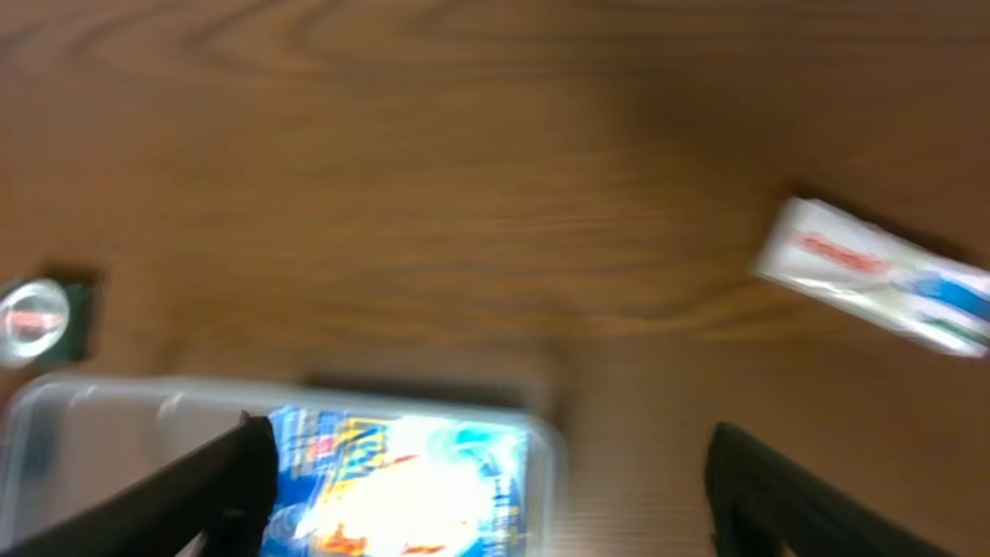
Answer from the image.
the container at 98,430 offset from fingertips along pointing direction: 9.2 in.
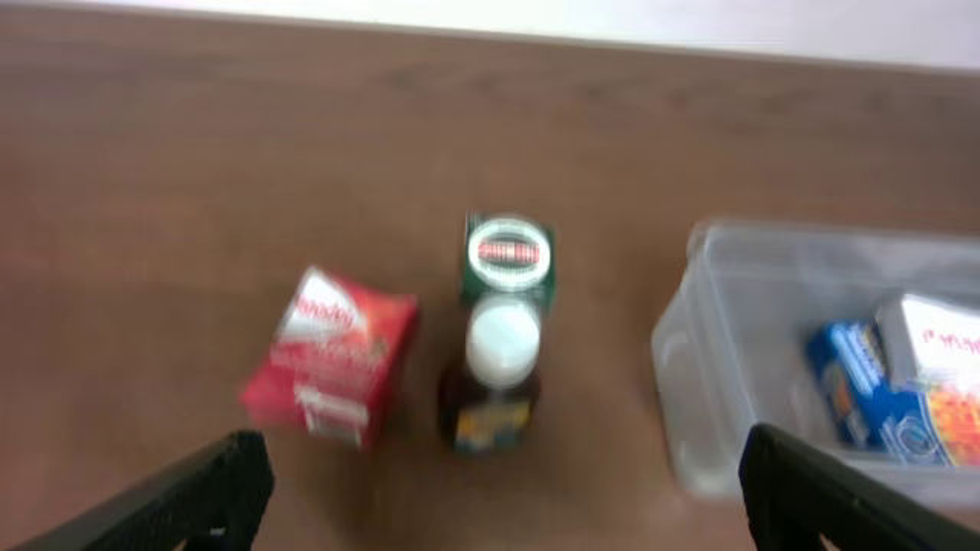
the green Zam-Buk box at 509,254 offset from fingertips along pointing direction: 9.5 in.
